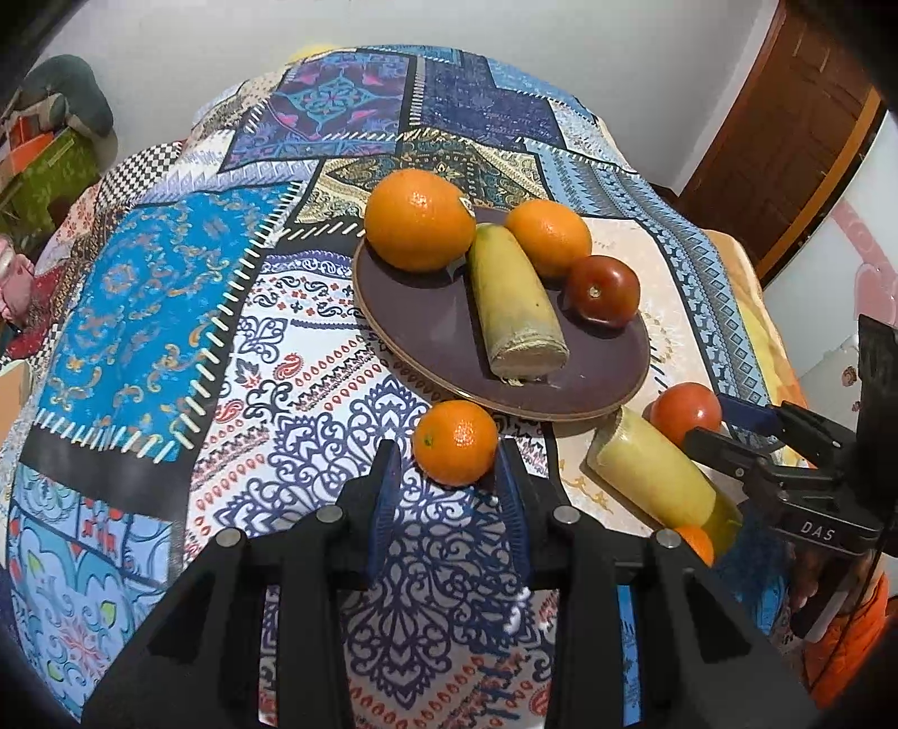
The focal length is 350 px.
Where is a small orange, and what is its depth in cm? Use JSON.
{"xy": [456, 442], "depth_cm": 12.4}
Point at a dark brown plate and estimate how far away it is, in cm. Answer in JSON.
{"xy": [426, 331], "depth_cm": 18.0}
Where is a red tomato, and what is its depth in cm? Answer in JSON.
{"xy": [604, 290], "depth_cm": 19.2}
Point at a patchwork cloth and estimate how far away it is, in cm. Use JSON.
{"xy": [168, 313], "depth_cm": 15.7}
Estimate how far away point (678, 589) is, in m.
0.05
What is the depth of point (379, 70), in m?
0.35
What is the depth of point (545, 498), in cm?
8.4
